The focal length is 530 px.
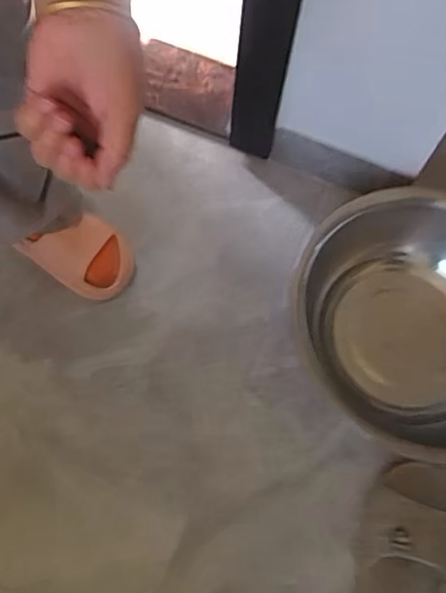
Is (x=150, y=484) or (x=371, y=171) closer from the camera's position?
(x=150, y=484)

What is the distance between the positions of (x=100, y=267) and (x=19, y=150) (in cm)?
20.1

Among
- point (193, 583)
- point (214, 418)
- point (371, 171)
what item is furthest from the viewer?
point (371, 171)

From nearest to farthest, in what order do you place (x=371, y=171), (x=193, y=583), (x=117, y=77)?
(x=117, y=77)
(x=193, y=583)
(x=371, y=171)

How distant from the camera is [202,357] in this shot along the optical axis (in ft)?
2.607

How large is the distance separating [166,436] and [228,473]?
101mm

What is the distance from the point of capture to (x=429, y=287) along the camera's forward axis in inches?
34.60

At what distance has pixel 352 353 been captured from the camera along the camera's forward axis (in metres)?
0.811

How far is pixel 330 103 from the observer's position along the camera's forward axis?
2.515ft

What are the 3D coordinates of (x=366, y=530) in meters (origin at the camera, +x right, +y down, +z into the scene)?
(0.192, 0.314, 0.719)

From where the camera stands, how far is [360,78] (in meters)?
0.707

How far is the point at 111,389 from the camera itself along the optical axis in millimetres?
773

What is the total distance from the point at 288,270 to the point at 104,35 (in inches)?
22.27

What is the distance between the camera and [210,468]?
74.8 centimetres

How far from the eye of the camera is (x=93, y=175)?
1.129 ft

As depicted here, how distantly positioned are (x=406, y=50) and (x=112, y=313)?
541mm

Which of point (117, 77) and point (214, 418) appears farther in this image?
point (214, 418)

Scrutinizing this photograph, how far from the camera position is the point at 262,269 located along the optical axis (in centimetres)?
83.6

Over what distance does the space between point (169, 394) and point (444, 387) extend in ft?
1.377

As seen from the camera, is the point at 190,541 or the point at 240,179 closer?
the point at 190,541

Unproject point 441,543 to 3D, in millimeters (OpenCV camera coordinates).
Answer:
(279, 315, 684)

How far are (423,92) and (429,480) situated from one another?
1.719ft

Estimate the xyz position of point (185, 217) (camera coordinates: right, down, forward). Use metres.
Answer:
(-0.061, -0.131, 0.873)
